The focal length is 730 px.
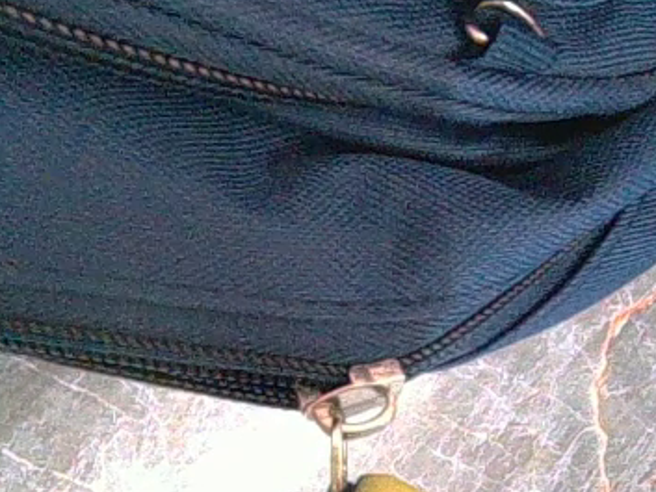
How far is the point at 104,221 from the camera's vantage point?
3.83 inches

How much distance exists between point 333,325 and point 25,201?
4.4 cm

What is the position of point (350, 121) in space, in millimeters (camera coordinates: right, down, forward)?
(3, -17, 101)

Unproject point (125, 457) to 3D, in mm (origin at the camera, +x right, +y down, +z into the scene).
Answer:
(-47, 49, 166)

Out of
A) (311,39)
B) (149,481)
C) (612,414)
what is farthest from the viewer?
(612,414)

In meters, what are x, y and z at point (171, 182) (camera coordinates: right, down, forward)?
(-0.021, -0.008, 0.097)

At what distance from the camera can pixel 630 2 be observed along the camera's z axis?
0.103 meters

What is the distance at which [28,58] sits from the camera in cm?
9.1

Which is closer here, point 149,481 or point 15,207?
point 15,207

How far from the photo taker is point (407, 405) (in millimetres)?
194

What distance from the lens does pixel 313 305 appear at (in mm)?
101

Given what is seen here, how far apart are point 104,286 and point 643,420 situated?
0.612 feet

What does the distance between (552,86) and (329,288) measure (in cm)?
4.2

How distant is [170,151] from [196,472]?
0.333 ft

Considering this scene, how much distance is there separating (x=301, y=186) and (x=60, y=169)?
0.032 metres

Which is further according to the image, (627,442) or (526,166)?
(627,442)

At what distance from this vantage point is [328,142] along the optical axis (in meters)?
0.103

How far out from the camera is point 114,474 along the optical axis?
0.166m

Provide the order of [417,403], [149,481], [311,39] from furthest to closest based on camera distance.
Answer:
[417,403] > [149,481] > [311,39]

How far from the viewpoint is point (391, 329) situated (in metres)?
0.103

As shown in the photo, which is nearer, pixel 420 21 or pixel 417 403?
pixel 420 21

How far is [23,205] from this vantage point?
9.6 centimetres
